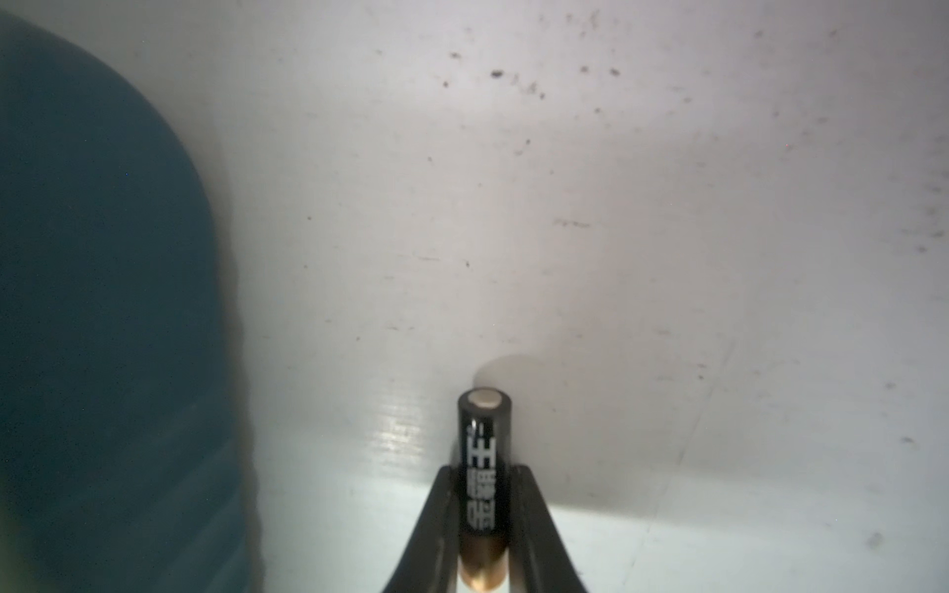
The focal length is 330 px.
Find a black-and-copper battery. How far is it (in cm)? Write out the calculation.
Location: (482, 404)
Edge pixels: (458, 489), (509, 489)
Apparent size = 509 - 458 = 51 px
Physical size ≈ 1.3 cm
Depth = focal length · physical size / apparent size = 330 · 1.3 / 51 = 8.4 cm
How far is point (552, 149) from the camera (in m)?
0.08
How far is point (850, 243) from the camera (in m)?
0.07
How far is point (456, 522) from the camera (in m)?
0.08
